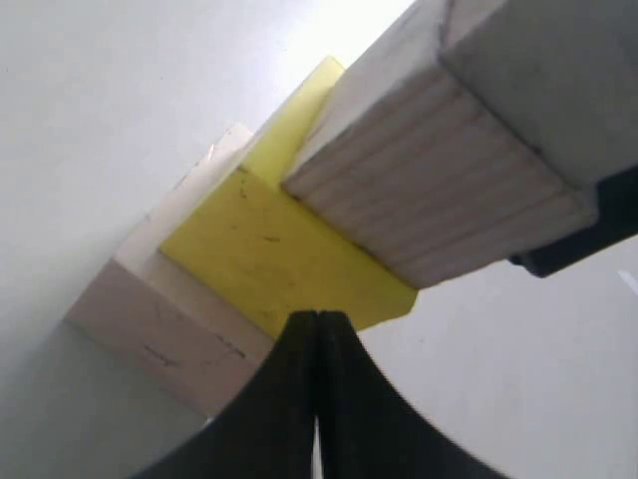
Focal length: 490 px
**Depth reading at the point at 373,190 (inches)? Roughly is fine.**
4

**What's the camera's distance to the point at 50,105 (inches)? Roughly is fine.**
9

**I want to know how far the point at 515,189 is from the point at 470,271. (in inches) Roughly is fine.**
1

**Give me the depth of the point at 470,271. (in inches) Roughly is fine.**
5

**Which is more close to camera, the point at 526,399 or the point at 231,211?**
point at 231,211

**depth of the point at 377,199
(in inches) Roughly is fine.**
4

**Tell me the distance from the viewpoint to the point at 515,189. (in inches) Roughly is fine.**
4

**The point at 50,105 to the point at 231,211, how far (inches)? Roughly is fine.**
6

